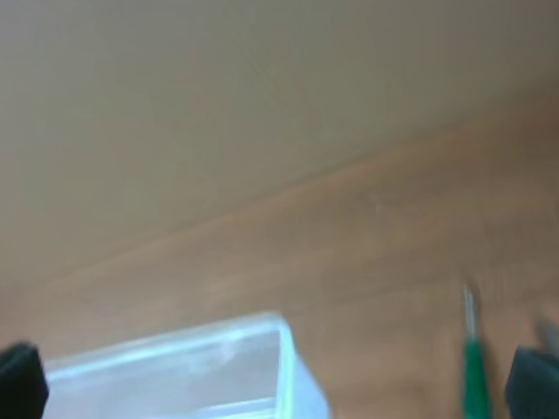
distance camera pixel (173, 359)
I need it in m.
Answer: About 0.387 meters
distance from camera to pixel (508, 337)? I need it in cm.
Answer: About 36.1 centimeters
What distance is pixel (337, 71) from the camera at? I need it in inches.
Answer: About 22.1 inches
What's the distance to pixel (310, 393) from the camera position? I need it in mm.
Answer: About 363 millimeters
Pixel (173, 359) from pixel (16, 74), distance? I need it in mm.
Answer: About 431 millimeters
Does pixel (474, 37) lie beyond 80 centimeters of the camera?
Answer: No
